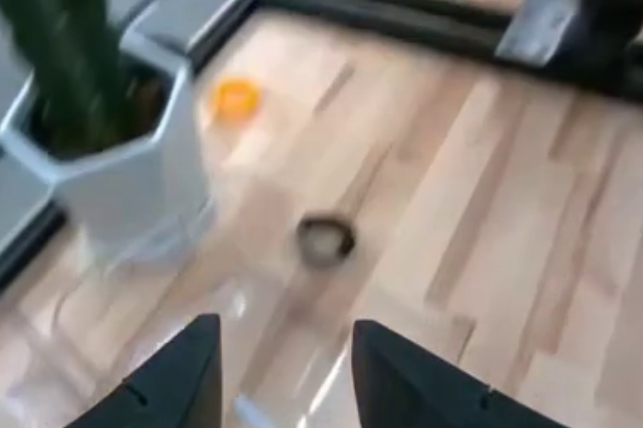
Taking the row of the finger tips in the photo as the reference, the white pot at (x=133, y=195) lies above it.
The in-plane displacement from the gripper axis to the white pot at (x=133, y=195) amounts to 0.091 meters left and 0.047 meters down.
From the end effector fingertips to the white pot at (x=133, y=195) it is 0.312 meters.
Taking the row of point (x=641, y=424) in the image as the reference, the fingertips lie above it.
